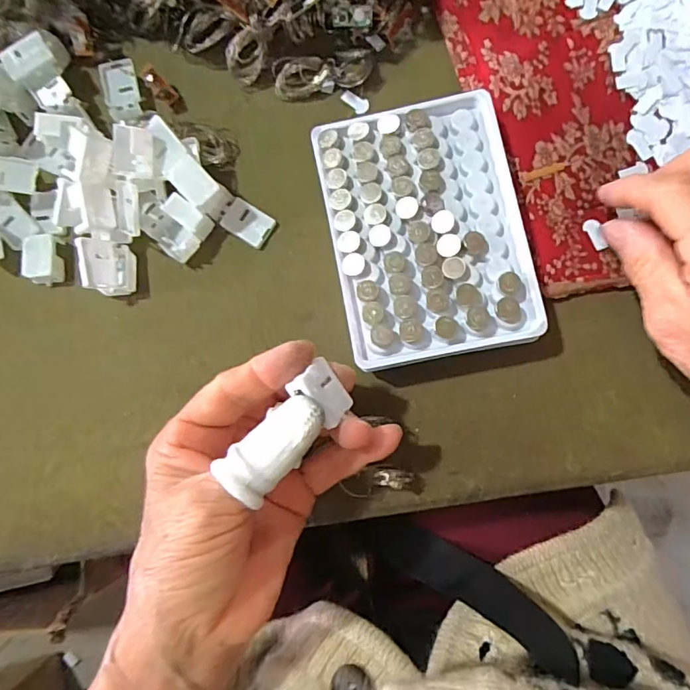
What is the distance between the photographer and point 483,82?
0.276 metres

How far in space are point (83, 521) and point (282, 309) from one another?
0.157m

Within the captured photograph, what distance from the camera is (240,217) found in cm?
28.2

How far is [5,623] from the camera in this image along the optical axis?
70.9cm

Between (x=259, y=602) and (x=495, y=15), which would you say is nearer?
(x=259, y=602)

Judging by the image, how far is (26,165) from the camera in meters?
0.280

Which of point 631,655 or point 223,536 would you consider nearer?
point 223,536

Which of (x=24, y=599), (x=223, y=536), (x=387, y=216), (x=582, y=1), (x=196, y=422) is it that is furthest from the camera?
(x=24, y=599)

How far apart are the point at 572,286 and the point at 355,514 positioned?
0.166 m

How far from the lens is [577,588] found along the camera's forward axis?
0.310 m

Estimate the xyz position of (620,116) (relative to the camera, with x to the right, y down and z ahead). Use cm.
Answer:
(15.1, -12.6, 27.4)

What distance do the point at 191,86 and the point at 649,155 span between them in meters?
0.265

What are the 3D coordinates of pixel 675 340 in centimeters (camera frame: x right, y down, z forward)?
(14.3, -0.2, 21.6)

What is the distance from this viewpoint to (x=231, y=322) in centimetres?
27.7

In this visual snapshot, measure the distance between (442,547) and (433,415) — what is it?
0.117 m

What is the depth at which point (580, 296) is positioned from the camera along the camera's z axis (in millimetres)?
267

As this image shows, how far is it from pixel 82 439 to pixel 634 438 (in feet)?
0.968

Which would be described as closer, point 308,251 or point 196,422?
point 196,422

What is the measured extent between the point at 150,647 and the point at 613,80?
0.356 metres

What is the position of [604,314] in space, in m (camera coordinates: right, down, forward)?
(0.141, -0.016, 0.270)

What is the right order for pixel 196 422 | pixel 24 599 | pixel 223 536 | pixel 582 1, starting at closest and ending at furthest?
pixel 223 536
pixel 196 422
pixel 582 1
pixel 24 599

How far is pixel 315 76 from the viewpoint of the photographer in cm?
28.5

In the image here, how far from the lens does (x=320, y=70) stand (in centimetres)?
28.7
